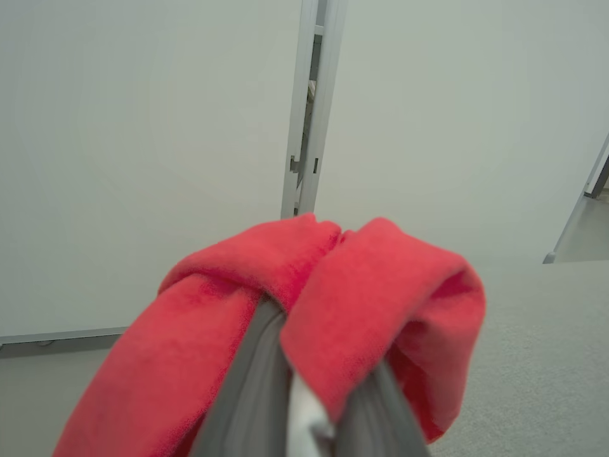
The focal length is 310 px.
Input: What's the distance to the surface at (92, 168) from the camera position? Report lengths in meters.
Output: Around 0.565 m.
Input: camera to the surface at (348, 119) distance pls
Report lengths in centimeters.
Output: Depth: 67.1 cm.
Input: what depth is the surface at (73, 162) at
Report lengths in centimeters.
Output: 55.1 cm or so.
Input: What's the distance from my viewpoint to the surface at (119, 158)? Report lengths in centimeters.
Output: The depth is 57.3 cm.
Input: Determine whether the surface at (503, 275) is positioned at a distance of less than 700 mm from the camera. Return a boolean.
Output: True
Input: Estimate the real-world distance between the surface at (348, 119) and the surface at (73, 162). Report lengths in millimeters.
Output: Around 543 mm, point to point.
